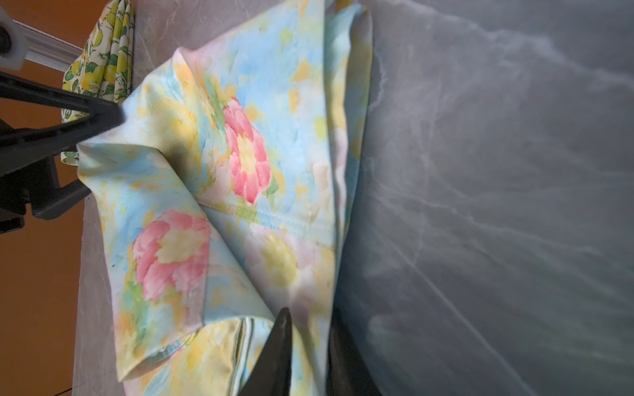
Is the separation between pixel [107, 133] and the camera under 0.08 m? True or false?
false
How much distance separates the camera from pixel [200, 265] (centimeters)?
10.4 cm
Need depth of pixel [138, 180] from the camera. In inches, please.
5.6 in
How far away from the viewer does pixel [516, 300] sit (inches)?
2.5 in
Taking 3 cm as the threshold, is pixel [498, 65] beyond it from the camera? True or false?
true
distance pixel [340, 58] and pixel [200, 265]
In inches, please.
4.0 in
